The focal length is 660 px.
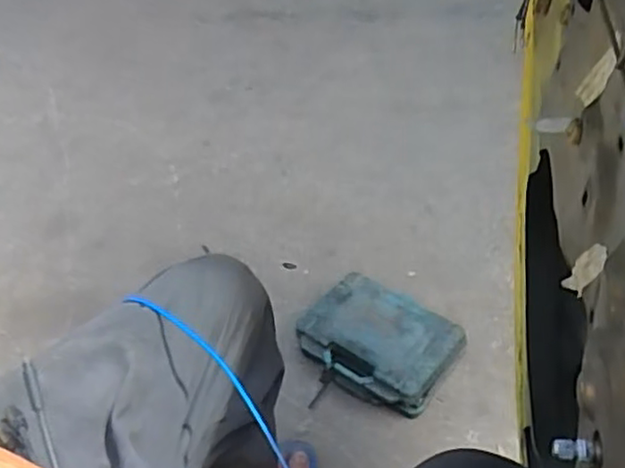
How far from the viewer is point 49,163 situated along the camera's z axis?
155.8cm

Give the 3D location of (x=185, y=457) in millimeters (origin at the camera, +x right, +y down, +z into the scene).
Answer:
(-108, 189, 559)

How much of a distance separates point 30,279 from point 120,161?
0.36m

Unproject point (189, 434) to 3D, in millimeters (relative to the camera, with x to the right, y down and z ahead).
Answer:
(-104, 169, 559)

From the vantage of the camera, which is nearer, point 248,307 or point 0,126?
point 248,307

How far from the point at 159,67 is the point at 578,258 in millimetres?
1575

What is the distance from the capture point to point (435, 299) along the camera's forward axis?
1.20m

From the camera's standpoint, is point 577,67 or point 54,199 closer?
point 577,67

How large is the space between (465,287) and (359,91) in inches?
25.00

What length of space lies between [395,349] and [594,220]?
0.65 meters

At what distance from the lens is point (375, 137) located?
153.5cm

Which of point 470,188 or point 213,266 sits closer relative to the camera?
point 213,266

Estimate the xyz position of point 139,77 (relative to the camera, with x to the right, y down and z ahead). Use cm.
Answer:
(-46.3, -42.0, 177.4)

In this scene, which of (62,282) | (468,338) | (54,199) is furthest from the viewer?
(54,199)

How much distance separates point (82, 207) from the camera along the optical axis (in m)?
1.46

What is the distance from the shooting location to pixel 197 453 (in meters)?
0.58

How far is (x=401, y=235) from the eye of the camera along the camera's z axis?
126.8 cm

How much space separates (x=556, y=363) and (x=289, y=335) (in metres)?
0.50

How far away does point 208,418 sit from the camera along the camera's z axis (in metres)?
0.59

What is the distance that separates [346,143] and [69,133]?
700mm

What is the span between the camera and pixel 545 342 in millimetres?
763

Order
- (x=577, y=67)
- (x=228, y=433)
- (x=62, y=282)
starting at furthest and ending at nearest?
(x=62, y=282)
(x=228, y=433)
(x=577, y=67)

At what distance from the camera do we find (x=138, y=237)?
1.39 metres
